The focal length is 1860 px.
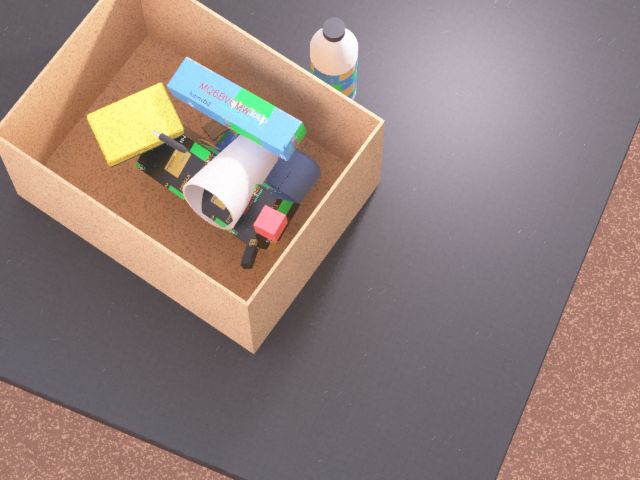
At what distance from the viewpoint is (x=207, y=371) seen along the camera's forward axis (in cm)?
249.0

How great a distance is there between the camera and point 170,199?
256.7 centimetres

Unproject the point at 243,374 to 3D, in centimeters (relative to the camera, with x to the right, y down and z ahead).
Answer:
(-10.2, 17.9, 248.9)

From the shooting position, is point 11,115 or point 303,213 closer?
point 11,115

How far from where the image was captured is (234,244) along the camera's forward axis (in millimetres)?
2545

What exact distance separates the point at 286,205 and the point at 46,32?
47.8 cm

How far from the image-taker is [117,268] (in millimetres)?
2538

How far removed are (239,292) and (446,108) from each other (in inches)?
15.50

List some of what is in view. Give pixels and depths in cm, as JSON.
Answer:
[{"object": "block", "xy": [214, 129], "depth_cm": 254.0}]

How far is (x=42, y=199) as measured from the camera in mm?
2503

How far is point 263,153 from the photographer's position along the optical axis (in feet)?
7.97

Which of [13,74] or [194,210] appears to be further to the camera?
[13,74]

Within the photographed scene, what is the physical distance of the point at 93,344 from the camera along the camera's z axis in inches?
98.55

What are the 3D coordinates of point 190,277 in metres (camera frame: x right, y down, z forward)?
(-0.163, 0.047, 2.349)

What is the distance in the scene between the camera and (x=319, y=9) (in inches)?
104.85

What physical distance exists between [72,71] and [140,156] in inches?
5.68

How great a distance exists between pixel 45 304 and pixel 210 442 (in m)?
0.30
